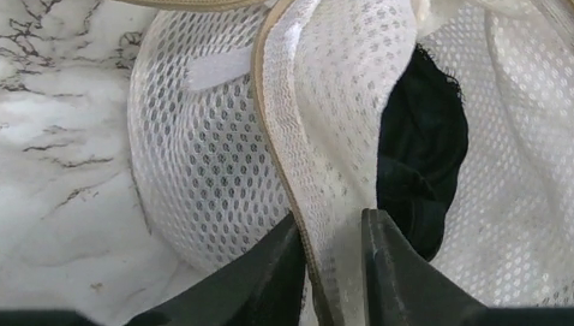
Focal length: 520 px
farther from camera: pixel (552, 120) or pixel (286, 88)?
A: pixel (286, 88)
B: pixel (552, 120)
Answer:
B
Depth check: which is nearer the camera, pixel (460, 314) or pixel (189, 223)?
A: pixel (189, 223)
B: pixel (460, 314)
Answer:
B
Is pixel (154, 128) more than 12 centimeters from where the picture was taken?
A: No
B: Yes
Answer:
B
